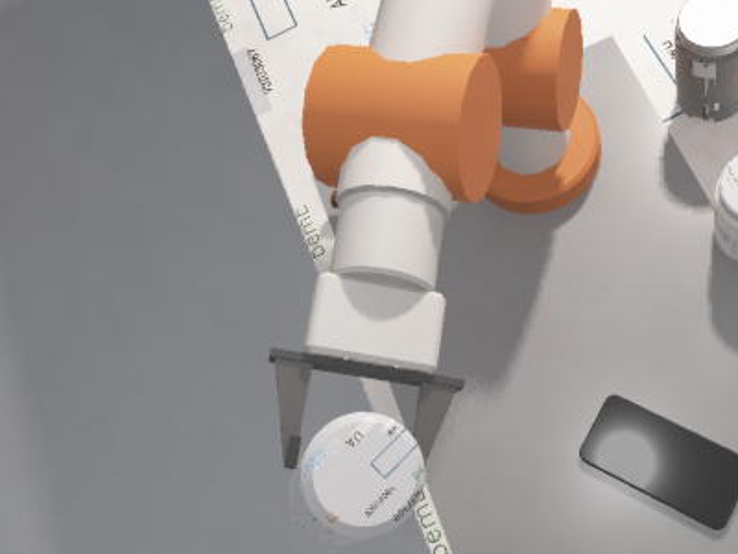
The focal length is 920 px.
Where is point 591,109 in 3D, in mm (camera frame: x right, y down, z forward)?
(225, -170, 915)

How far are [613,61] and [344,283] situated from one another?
0.50m

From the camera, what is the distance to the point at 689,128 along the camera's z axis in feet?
2.98

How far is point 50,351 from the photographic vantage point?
219.2cm

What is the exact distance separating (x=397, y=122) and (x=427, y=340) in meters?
0.15

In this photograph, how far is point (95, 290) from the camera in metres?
2.22

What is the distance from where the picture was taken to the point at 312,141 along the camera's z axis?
0.66 metres

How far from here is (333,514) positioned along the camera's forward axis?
51.6 cm

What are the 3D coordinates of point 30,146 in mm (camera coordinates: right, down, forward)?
(-833, -325, 2450)

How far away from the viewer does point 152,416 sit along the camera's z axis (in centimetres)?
204.7

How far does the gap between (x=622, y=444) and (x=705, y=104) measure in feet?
1.12

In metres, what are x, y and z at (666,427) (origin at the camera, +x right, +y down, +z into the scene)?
(0.266, 0.135, 0.796)

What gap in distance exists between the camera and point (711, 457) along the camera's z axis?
2.540ft

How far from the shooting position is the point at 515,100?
76.7 centimetres

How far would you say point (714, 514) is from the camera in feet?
2.48
